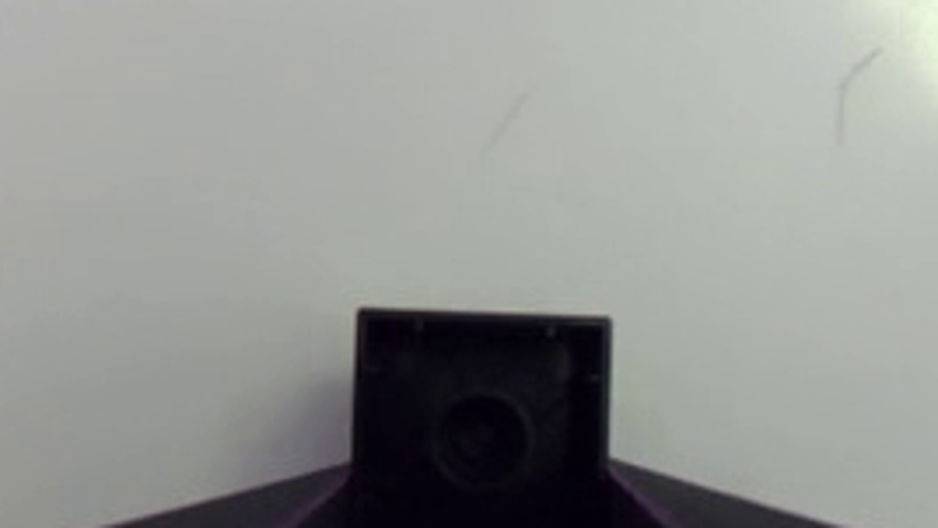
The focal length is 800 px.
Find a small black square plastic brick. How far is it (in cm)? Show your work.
Pixel: (481, 386)
Opposite edges: (356, 434), (605, 445)
Span in the image = √((605 - 356)² + (445 - 434)²) = 249 px
True span ≈ 3.3 cm
Depth = focal length · true span / span in the image = 800 · 3.3 / 249 = 10.6 cm
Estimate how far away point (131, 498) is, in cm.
12.8
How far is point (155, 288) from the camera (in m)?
0.132
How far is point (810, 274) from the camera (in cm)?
12.9
